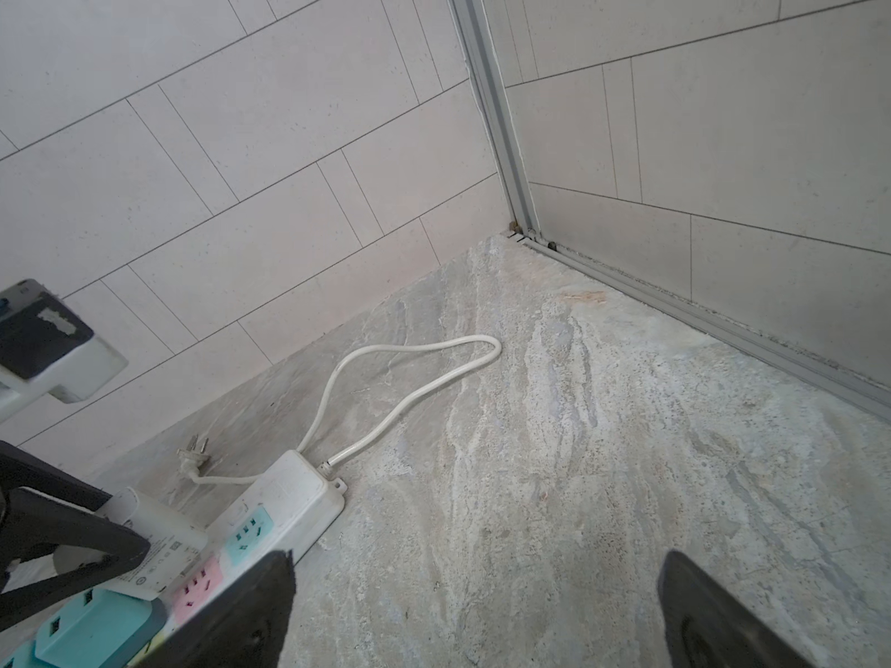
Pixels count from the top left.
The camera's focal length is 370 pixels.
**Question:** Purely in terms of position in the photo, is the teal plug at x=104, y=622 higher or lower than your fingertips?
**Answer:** lower

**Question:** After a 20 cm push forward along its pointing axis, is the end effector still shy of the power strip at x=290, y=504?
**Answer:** nope

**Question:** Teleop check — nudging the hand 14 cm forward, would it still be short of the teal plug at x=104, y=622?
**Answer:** nope

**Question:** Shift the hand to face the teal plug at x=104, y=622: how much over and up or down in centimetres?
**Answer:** 22.9 to the left; 15.5 down

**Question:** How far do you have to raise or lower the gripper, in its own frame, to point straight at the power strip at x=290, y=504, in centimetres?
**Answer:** 14.2 down

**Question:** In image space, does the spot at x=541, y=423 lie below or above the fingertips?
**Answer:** above

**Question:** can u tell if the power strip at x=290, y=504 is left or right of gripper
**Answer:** left

